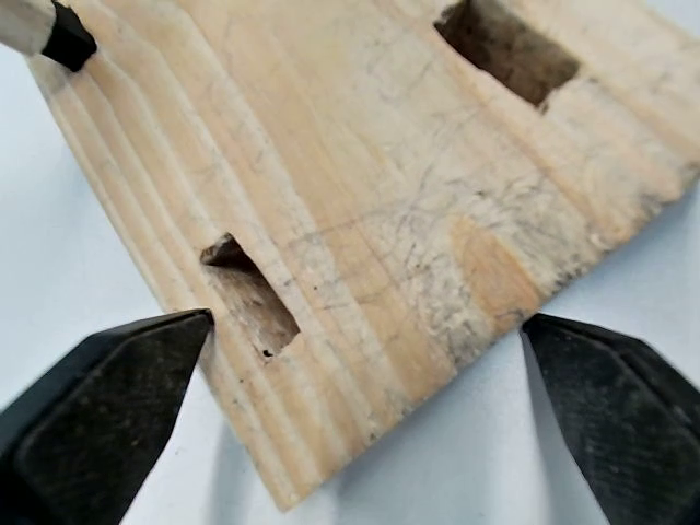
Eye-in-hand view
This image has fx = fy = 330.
(1) Which is the more distant of point (493,161) and point (120,129)?
Solution: Point (120,129)
(2) How far is point (270,224) from where the picture was taken? (Unit: inches)
Solution: 3.7 inches
(3) Which is nearest the camera out of point (91,301) and point (303,111)?
Solution: Point (303,111)
(4) distance from camera to point (445,350)? (Unit: inches)
Solution: 3.0 inches
(5) does point (419,165) exceed 6.9 inches in distance from the camera
(yes/no)
Solution: No
